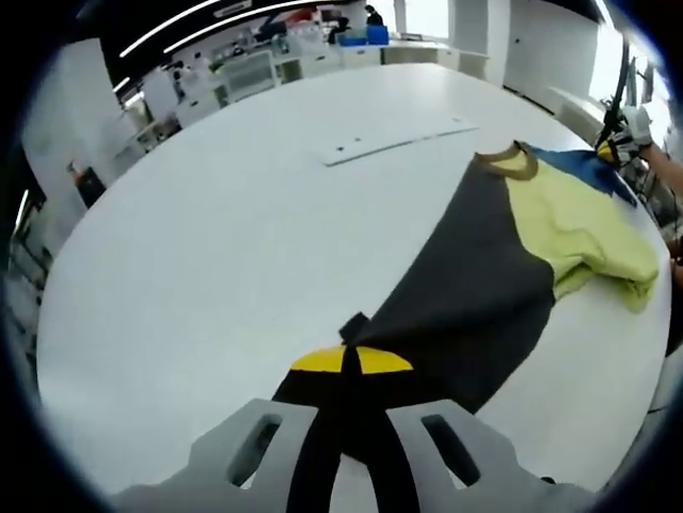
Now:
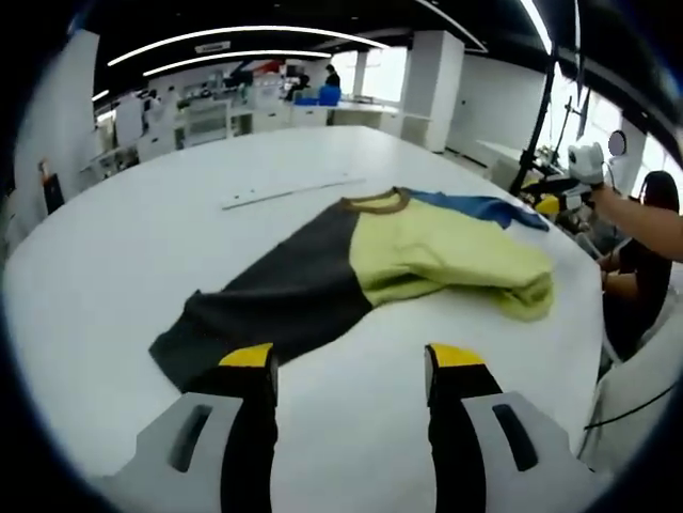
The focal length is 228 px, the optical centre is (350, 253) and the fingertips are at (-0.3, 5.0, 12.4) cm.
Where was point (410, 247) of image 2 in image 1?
[575, 231]
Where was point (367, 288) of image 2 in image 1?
[556, 283]
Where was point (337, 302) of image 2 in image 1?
[531, 305]
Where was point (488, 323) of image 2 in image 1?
[618, 315]
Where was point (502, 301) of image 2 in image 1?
[625, 292]
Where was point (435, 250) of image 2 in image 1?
[594, 236]
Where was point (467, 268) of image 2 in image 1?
[618, 261]
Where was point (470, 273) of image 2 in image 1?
[618, 264]
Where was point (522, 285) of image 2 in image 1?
[644, 280]
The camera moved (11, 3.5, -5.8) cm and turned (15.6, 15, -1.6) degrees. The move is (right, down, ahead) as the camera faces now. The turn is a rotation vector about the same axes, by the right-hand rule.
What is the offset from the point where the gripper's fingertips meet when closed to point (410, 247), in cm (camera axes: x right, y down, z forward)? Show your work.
Match in image 1: (575, 231)
Lens distortion: too large to triangulate
Estimated depth: about 25.8 cm
Right of the camera = (x - centre x) * depth / focal length = (410 - 350) * 25.8 / 228 = 6.8 cm
Down from the camera = (y - centre y) * depth / focal length = (247 - 253) * 25.8 / 228 = -0.7 cm
From the fingertips = (right, down, depth) - fingertips = (6.8, -0.7, 25.8) - (-0.3, 5.0, 12.4) = (7.1, -5.7, 13.4) cm
Would the fingertips close on that exact spot? no
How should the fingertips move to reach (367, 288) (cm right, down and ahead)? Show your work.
Match in image 1: (556, 283)
Lens distortion: too large to triangulate
Estimated depth: about 21.7 cm
Right of the camera = (x - centre x) * depth / focal length = (367 - 350) * 21.7 / 228 = 1.6 cm
Down from the camera = (y - centre y) * depth / focal length = (288 - 253) * 21.7 / 228 = 3.3 cm
From the fingertips = (right, down, depth) - fingertips = (1.6, 3.3, 21.7) - (-0.3, 5.0, 12.4) = (1.9, -1.7, 9.3) cm
Would the fingertips close on that exact spot? no
